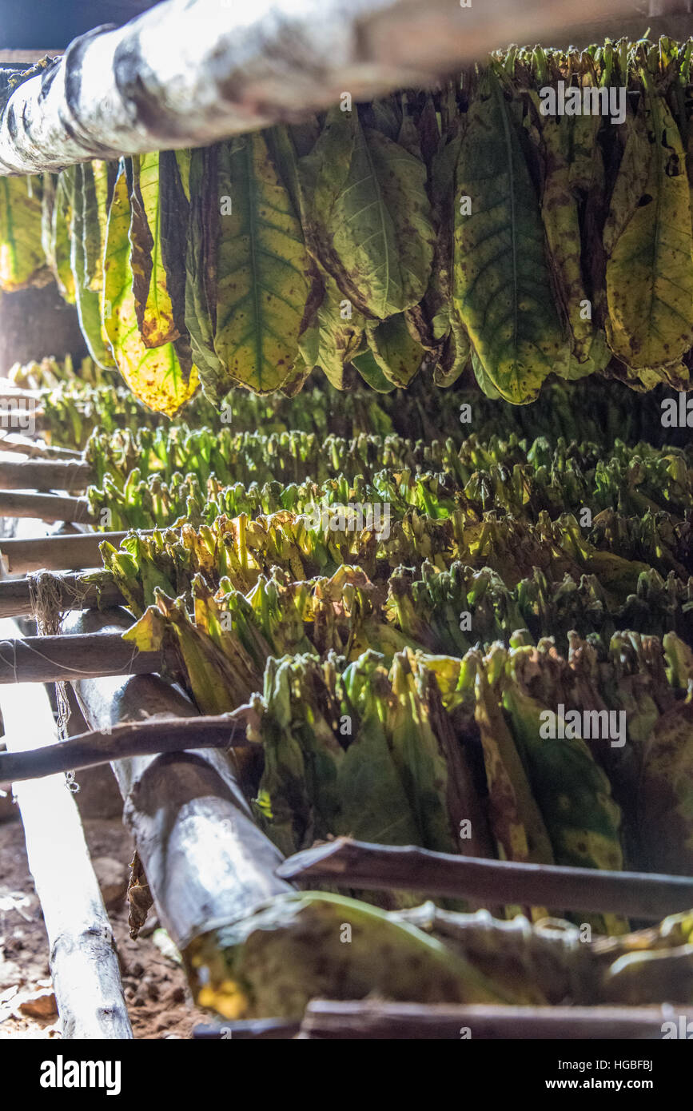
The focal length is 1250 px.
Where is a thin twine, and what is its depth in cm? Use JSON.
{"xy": [51, 627], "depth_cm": 154.0}
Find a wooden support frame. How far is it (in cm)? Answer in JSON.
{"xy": [180, 806], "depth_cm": 107.3}
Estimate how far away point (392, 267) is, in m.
1.468
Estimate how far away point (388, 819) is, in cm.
111.5
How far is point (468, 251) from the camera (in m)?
1.466
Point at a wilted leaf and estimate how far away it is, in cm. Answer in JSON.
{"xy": [122, 321], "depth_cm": 167.8}
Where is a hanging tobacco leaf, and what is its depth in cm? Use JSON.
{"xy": [503, 255], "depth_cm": 146.6}
